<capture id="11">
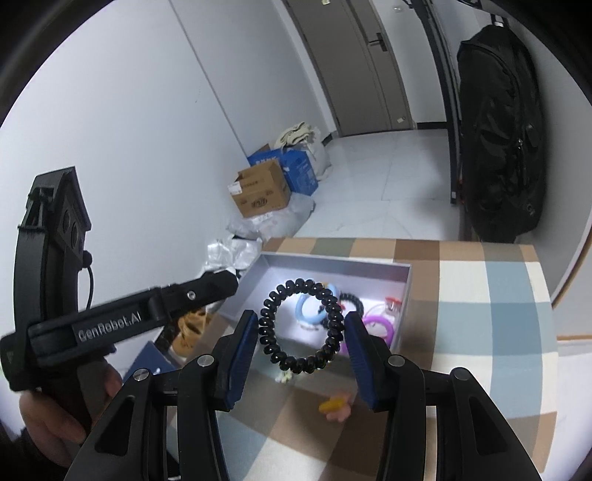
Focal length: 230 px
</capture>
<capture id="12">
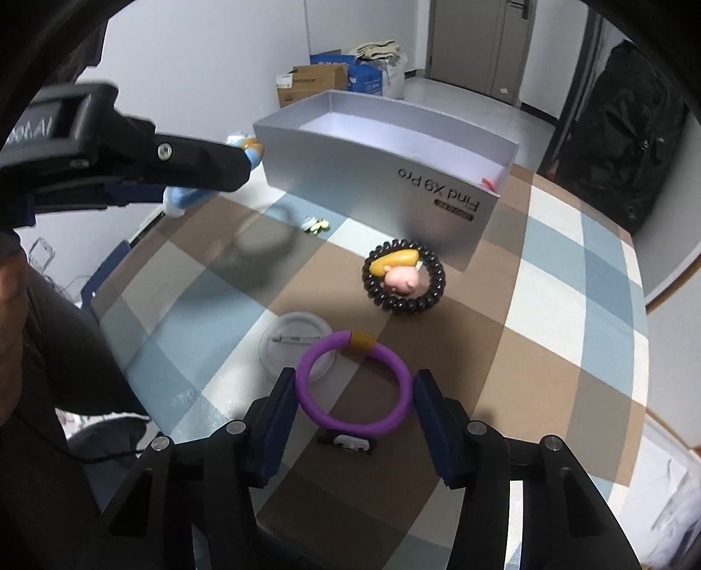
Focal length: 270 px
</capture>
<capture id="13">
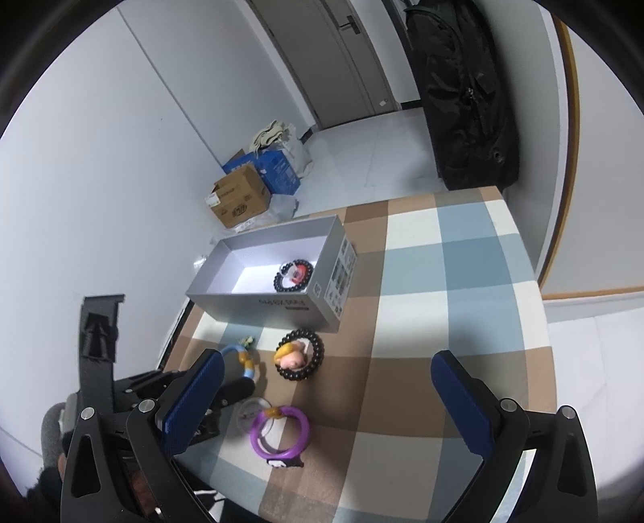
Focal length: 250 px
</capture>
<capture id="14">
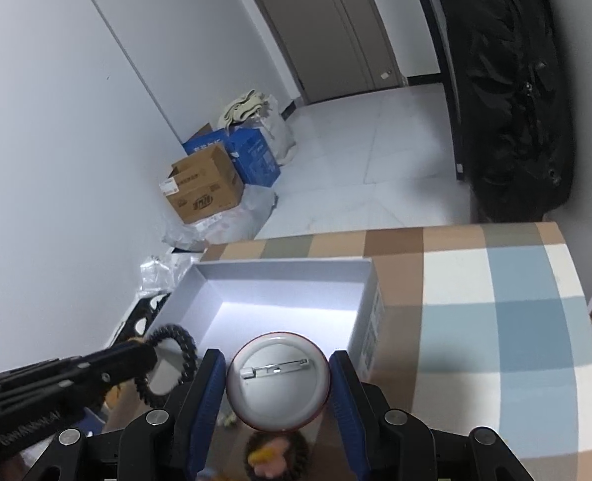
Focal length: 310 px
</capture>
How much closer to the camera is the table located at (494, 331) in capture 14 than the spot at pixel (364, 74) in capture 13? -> 1.480 m
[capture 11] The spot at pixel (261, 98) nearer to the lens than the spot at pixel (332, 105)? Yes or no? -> yes
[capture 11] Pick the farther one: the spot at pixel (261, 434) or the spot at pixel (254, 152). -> the spot at pixel (254, 152)
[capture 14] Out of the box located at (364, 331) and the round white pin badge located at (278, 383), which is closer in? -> the round white pin badge
